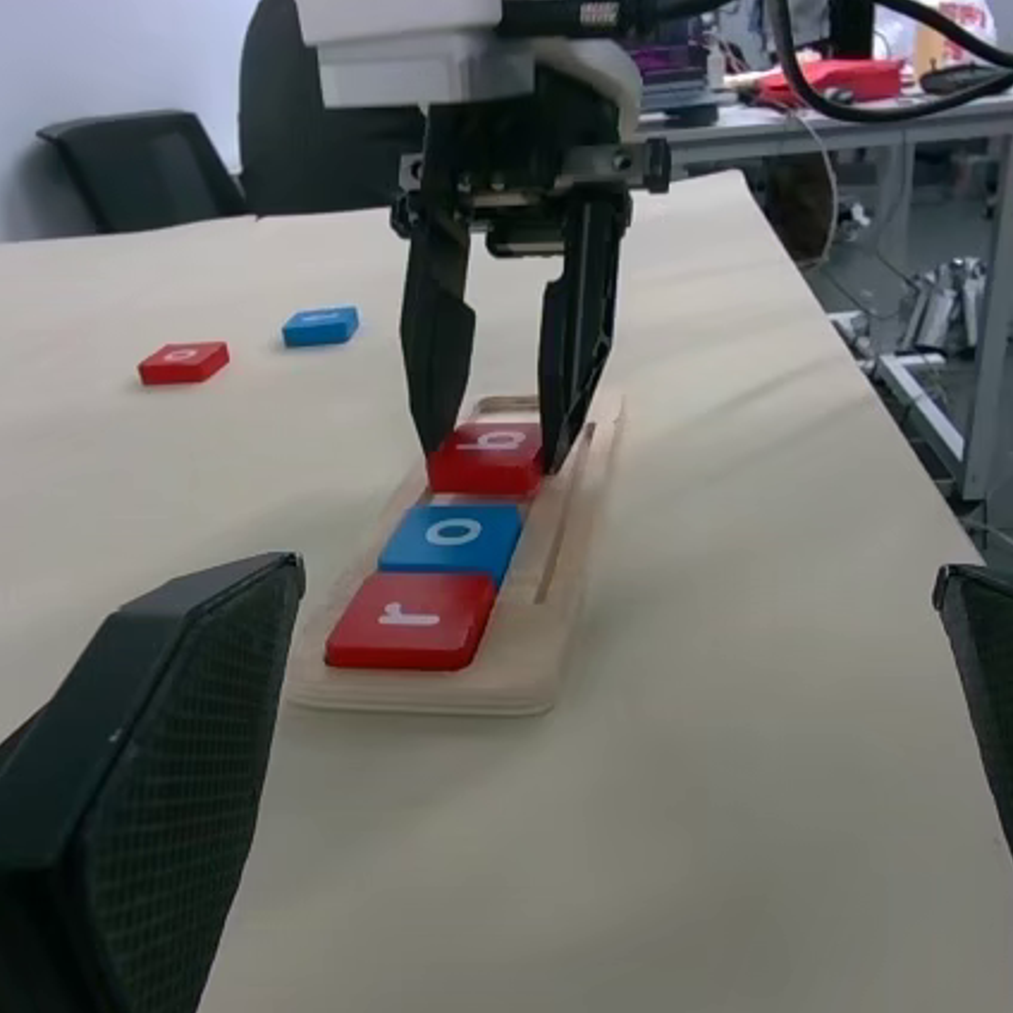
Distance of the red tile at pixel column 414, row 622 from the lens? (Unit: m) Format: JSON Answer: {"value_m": 0.197}
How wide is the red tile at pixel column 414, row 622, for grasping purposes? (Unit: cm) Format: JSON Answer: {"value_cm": 3.2}
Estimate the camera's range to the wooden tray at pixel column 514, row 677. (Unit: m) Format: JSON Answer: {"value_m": 0.187}
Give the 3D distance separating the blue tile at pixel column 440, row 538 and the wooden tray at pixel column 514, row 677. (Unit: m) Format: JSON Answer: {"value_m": 0.052}
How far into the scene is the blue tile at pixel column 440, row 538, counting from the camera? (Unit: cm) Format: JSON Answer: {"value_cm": 22.7}
